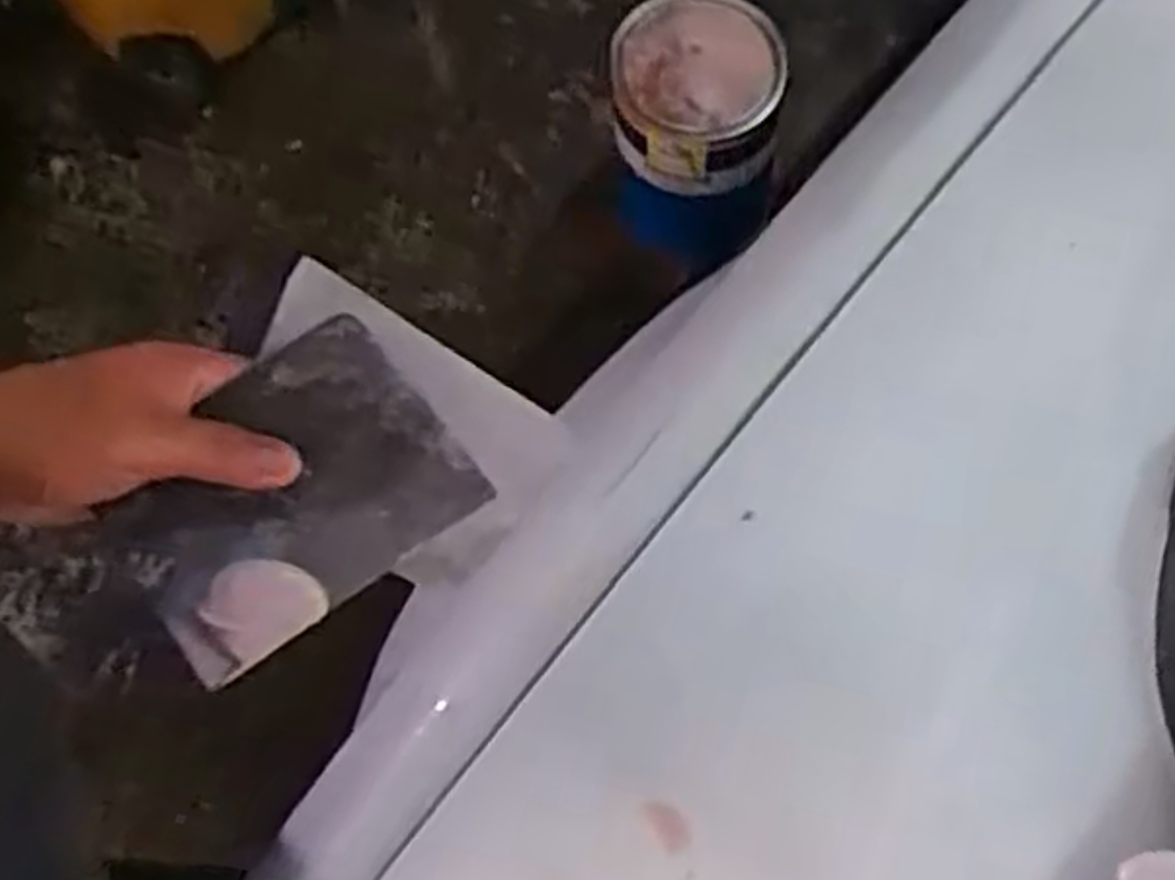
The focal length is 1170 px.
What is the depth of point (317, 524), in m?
0.475
